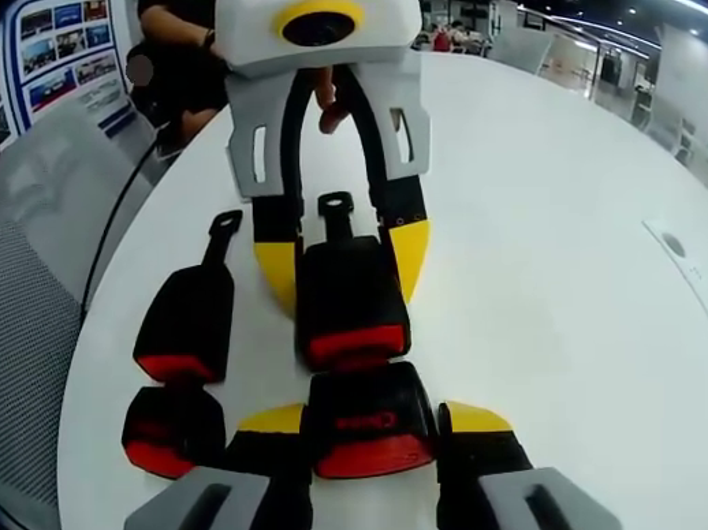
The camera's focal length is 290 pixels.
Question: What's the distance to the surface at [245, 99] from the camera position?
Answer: Roughly 11.0 centimetres

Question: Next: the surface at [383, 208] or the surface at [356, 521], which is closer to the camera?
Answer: The surface at [356, 521]

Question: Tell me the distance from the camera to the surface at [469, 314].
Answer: Roughly 15.8 centimetres

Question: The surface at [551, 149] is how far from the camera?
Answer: Roughly 31.3 centimetres

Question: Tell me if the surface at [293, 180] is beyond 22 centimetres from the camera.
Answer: No

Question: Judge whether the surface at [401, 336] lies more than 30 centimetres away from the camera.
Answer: No

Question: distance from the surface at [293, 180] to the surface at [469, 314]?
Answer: Roughly 12.2 centimetres

